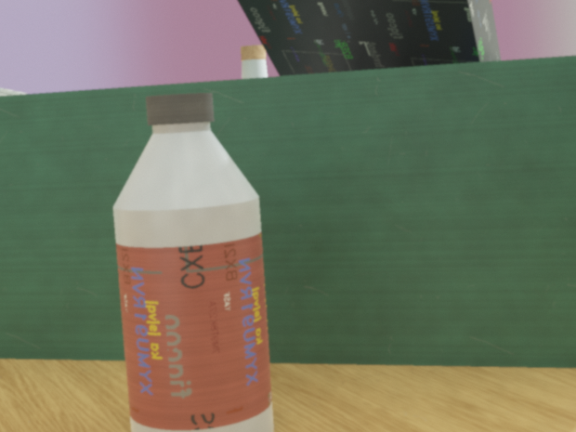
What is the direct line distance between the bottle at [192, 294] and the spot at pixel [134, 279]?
approx. 2.8 cm
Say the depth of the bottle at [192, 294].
approx. 37.7 cm
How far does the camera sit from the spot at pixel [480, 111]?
approx. 48.0 cm
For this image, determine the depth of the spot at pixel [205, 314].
approx. 37.9 cm
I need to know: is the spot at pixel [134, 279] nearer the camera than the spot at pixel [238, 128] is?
yep
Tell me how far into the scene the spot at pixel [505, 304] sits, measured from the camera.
approx. 49.0 cm
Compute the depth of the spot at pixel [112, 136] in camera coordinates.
approx. 54.0 cm
